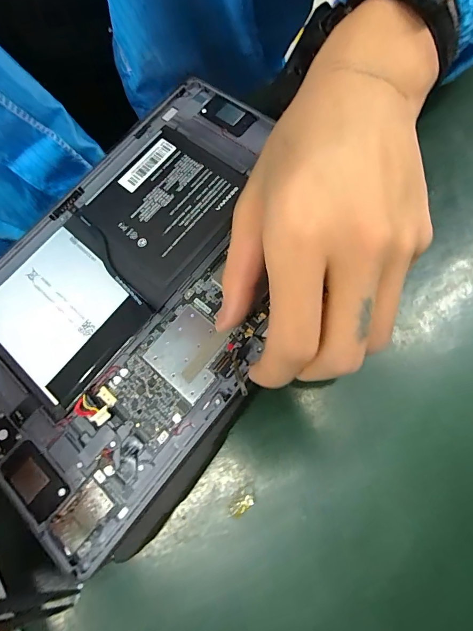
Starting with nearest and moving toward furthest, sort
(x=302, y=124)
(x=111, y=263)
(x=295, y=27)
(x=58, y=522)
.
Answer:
(x=302, y=124), (x=58, y=522), (x=111, y=263), (x=295, y=27)

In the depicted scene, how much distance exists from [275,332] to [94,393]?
4.53 inches

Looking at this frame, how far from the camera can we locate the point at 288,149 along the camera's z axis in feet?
0.495

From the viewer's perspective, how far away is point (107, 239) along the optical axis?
22.8 cm

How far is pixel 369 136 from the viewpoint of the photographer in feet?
0.467

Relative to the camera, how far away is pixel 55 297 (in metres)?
0.224

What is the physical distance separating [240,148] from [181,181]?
45 millimetres

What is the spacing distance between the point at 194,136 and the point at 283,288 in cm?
15.7

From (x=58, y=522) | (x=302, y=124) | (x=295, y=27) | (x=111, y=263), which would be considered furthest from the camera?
(x=295, y=27)

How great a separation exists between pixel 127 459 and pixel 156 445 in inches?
0.60

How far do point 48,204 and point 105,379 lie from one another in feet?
0.481

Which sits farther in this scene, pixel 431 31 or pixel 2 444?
pixel 2 444

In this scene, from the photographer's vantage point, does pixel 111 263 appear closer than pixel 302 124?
No

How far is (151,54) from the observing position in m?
0.214

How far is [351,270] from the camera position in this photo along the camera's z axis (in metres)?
0.136

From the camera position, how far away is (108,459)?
0.651 feet

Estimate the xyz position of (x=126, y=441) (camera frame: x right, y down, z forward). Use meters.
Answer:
(-0.056, 0.063, 0.199)

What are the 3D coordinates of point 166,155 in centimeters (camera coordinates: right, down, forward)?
(-4.7, -10.9, 24.0)

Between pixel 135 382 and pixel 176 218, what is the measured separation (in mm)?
99

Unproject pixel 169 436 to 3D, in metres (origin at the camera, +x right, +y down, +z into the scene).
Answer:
(-0.034, 0.060, 0.197)

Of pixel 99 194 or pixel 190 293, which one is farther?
pixel 99 194

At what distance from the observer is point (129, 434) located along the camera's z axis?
7.87 inches

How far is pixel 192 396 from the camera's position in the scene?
199 millimetres
